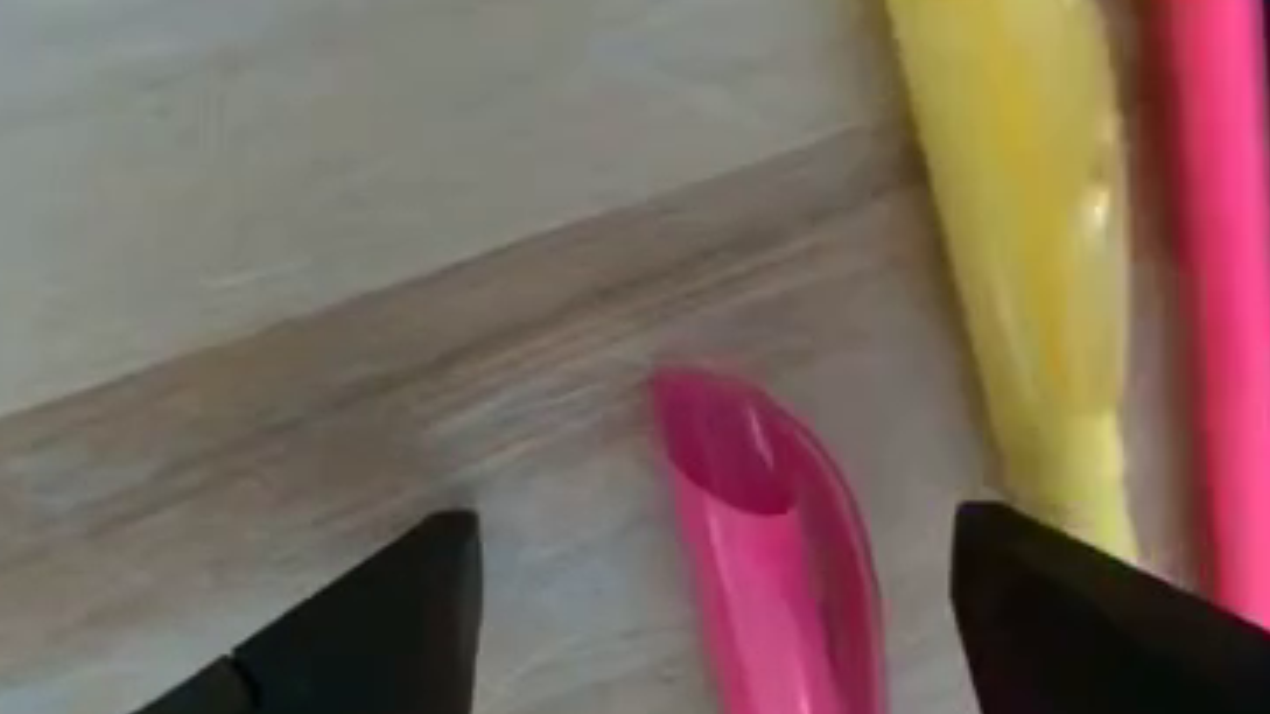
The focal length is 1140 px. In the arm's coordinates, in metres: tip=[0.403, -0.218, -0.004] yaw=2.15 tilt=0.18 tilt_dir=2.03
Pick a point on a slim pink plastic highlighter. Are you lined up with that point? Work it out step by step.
Slim pink plastic highlighter: at (774, 621)
Where the gripper would land: (706, 545)
Gap right in the picture ≈ 0.005 m
Gap up in the picture ≈ -0.003 m
Picture right, in the arm's axes = (cos(yaw), sin(yaw)) = (cos(2.15), sin(2.15)) = (-0.547, 0.837)
Picture up, in the arm's axes = (-sin(yaw), cos(yaw)) = (-0.837, -0.547)
Move = gap right · picture right + gap up · picture up = 0.005 · (-0.547, 0.837) + (-0.003) · (-0.837, -0.547) = (0.000, 0.006) m
New position = tip + move = (0.403, -0.218) + (0.000, 0.006) = (0.403, -0.212) m
Length of the move = √(0.000² + 0.006²) = 0.006 m
Lined up (within 0.02 m)? 0.006 < 0.02, so yes
